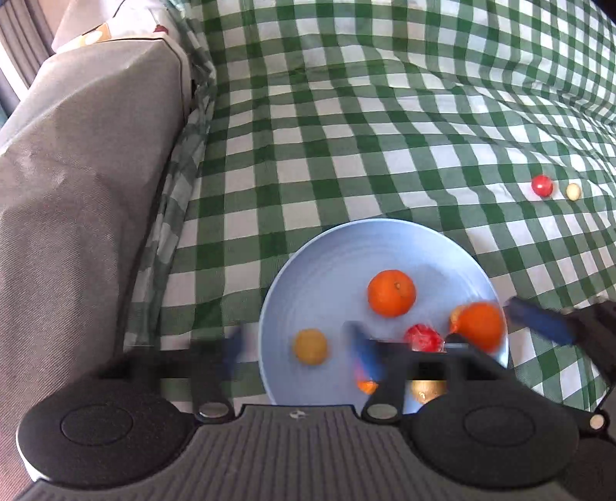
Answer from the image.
what depth is the grey covered armrest at (85, 185) at
Roughly is fine. Answer in a sentence.
=> Its depth is about 16 centimetres.
What's the distance from my viewpoint to the light blue plate at (331, 266)? Roughly is fine. Tell me briefly.
=> About 23 centimetres.
How far does the small golden-brown fruit at (310, 346) lie from the point of view of this shot? Roughly is fine. Tell me briefly.
=> Maybe 20 centimetres.
Please tell me the depth of pixel (235, 192) as seen from the camera. Roughly is fine. Tell me briefly.
=> About 29 centimetres from the camera.
Need to know how much deeper pixel (296, 61) is than pixel (386, 290). Roughly is fine. Answer in a sentence.
=> It's 17 centimetres deeper.
How much distance separates the camera from pixel (269, 320)? Roughly is fine. Tell me briefly.
=> Roughly 20 centimetres from the viewpoint.
How much extra depth does pixel (305, 39) have over pixel (234, 272)? Roughly is fine. Tell me briefly.
=> 10 centimetres more distance.
what depth is pixel (415, 125) at
Roughly is fine. Tell me briefly.
=> Around 33 centimetres.
